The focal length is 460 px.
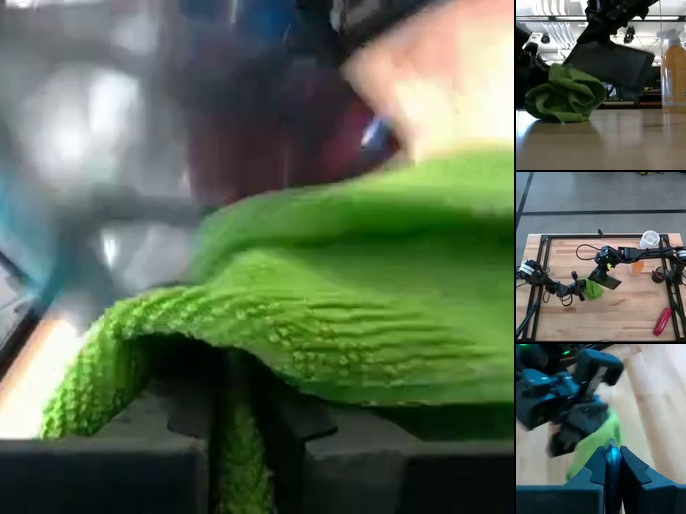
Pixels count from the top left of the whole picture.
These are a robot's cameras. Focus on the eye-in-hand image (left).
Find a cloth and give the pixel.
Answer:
(407,286)

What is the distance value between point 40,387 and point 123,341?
0.354 m

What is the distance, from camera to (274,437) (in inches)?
2.79

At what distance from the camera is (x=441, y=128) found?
31.6 cm

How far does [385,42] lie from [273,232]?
48.6 centimetres

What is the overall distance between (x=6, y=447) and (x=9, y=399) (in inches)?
16.97

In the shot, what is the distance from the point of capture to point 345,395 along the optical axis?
0.071 meters

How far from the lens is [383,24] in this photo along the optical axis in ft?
1.765

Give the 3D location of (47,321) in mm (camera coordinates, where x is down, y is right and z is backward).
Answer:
(73, -235, -489)

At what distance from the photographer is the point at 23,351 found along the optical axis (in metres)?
0.465

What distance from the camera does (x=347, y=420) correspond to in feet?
0.212

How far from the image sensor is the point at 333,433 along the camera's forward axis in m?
0.061

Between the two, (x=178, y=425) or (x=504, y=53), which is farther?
(x=504, y=53)

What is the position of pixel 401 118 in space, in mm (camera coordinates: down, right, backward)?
(-100, 103, -357)

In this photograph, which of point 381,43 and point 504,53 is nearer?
point 504,53

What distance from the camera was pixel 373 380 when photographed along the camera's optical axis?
0.074m

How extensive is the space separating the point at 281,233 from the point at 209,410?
0.160 ft

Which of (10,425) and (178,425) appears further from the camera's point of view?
(10,425)
